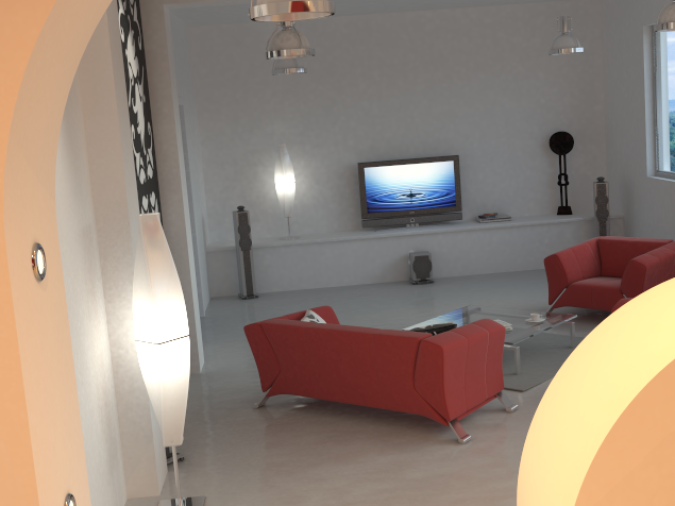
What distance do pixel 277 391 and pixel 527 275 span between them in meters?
5.65

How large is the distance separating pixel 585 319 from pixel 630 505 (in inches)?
289

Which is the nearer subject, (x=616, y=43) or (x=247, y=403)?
(x=247, y=403)

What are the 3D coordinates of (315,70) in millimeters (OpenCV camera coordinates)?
(-296, -2425, 12537)

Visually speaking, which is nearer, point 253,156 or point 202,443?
point 202,443

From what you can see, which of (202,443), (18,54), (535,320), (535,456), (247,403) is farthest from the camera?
(535,320)

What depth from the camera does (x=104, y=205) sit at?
18.4 feet

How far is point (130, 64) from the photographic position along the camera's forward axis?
7.38 metres

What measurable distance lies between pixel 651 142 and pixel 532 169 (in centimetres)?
189

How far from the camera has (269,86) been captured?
41.1 feet

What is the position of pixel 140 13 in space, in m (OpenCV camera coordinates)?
(-1.70, -2.07, 8.17)

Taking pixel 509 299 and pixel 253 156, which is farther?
pixel 253 156

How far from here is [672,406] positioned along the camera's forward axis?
7.84ft

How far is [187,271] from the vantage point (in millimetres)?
8517

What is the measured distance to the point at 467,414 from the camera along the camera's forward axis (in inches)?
261

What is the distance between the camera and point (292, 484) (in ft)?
19.4

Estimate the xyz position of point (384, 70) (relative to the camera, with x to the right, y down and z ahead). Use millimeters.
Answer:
(627, -2437, 12587)

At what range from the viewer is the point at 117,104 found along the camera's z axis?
219 inches

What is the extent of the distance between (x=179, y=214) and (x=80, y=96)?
2.99m

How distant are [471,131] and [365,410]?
21.2ft

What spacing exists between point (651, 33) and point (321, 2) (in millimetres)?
8296

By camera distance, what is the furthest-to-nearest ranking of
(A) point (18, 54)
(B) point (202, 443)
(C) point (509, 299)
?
(C) point (509, 299) > (B) point (202, 443) > (A) point (18, 54)

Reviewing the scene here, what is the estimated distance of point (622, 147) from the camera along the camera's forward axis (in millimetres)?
12233
